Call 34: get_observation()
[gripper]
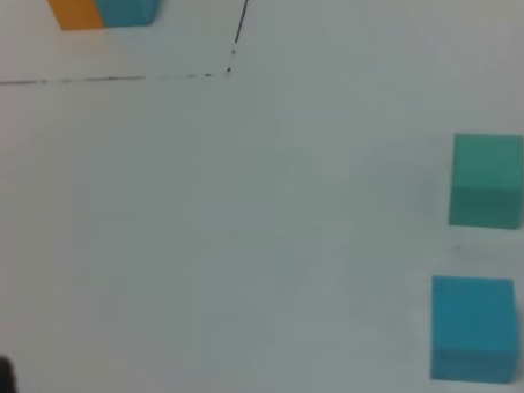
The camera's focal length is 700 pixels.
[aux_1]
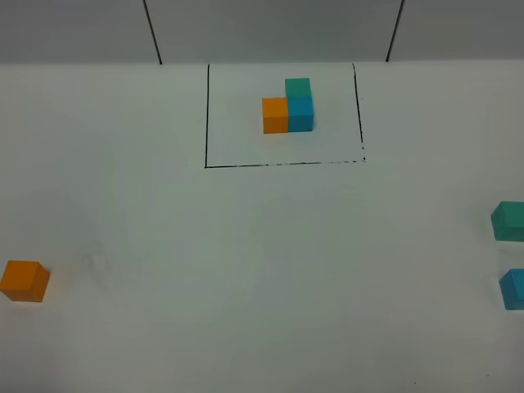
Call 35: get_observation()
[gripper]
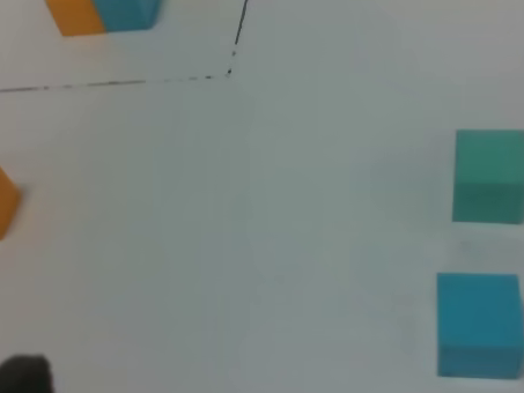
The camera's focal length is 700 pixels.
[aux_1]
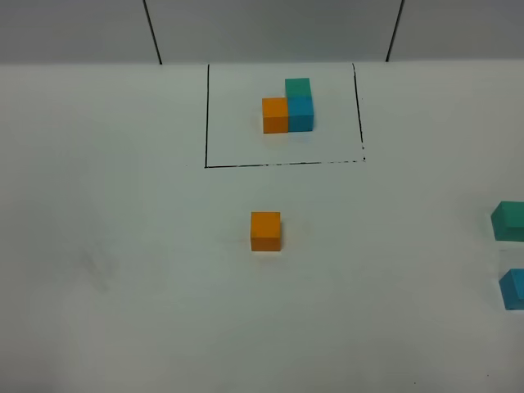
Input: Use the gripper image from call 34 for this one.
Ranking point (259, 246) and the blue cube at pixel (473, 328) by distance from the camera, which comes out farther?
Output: point (259, 246)
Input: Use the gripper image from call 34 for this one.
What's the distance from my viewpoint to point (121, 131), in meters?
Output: 0.528m
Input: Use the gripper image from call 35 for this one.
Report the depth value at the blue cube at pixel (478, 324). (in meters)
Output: 0.347m
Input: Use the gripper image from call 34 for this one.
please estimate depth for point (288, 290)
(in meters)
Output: 0.420m
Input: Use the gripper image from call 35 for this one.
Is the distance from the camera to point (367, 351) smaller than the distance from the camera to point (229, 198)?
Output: yes
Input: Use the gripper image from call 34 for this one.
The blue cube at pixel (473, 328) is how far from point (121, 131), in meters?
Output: 0.300m
